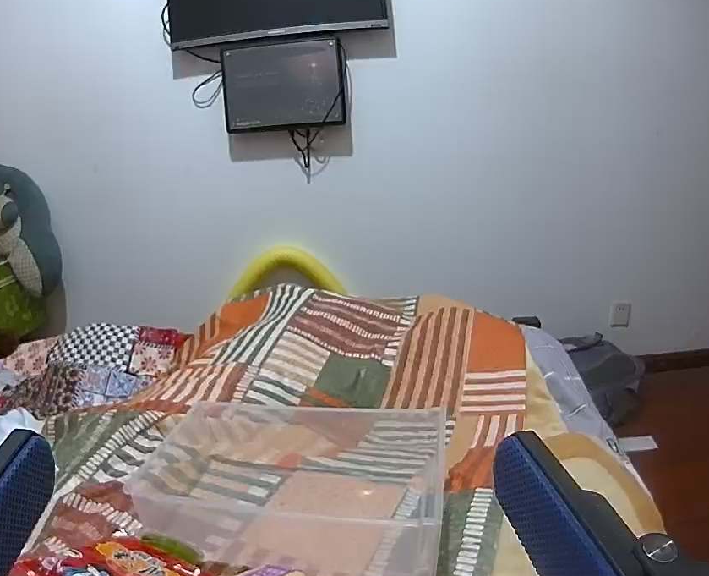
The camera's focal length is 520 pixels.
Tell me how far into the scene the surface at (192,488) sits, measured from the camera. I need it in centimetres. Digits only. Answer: 48.0
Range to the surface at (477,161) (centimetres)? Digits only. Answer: 170.1
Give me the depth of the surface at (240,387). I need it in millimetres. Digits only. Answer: 756
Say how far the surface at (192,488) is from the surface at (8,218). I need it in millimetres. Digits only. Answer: 1579
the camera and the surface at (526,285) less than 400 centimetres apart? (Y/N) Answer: Y
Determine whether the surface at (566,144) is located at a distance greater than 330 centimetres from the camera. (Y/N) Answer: N
